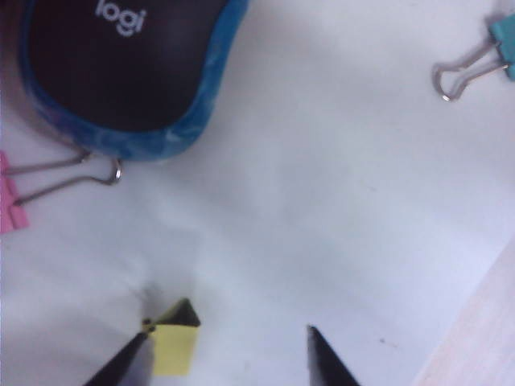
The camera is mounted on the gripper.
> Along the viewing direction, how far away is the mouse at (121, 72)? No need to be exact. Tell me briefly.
Close to 4 inches.
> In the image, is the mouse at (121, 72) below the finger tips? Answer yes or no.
No.
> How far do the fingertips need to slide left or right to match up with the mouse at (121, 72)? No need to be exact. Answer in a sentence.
My estimate is 1 inch to the left.
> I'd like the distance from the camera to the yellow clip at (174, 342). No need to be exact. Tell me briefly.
Somewhere near 4 inches.
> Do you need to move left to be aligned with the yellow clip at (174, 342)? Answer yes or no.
yes
